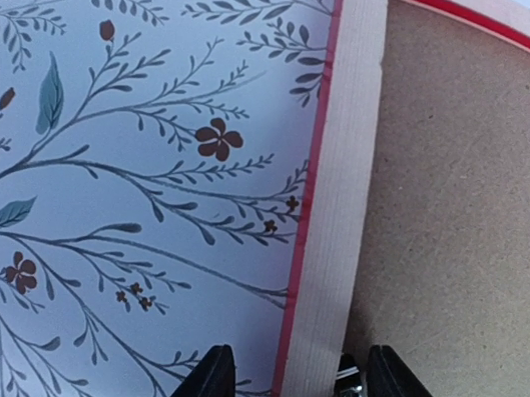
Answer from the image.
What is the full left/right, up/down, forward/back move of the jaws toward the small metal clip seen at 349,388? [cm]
Right 1.6 centimeters; down 1.6 centimeters; back 0.0 centimeters.
